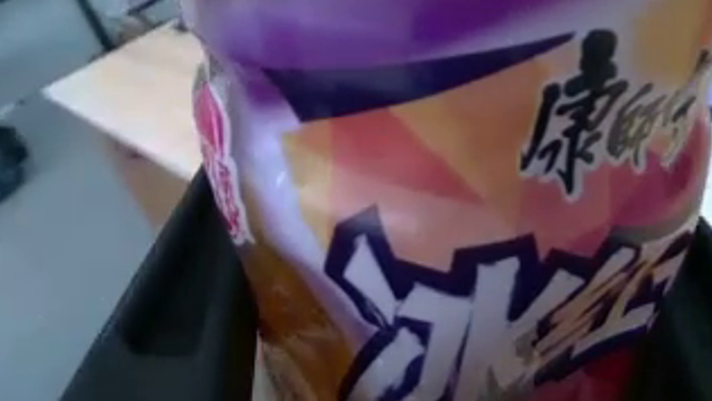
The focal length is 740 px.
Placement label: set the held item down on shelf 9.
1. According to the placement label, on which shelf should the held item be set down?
Shelf 9.
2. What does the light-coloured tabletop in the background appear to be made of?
The tabletop appears to be made of wood or a wood-like material.
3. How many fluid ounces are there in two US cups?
There are 16 US fluid ounces in two US cups.
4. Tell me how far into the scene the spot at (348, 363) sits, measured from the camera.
8 cm.
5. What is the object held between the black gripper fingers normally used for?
It is normally used for holding a beverage for drinking.
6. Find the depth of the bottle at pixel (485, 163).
Maybe 7 cm.
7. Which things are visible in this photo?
The photo shows a drink bottle with a colourful label, black gripper fingers, a light-coloured tabletop, a grey floor and a blurry dark object at the left edge.
